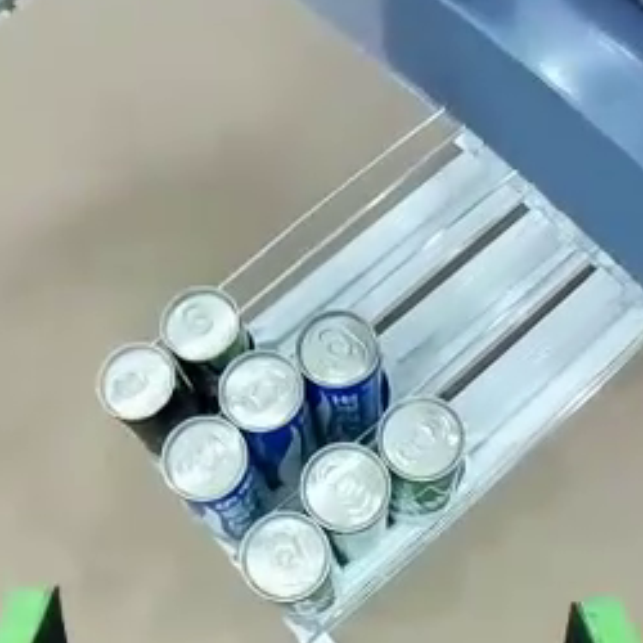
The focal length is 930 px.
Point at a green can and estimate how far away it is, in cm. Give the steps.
Position in the image: (423, 435)
Edge pixels: (384, 460), (464, 460)
Size in the image = 464 - 384 = 80 px
Real size ~ 4.6 cm
Depth = focal length * real size / size in the image = 930 * 4.6 / 80 = 53.5 cm
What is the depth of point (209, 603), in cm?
64.9
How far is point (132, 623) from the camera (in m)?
0.649
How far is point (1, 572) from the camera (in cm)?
67.3
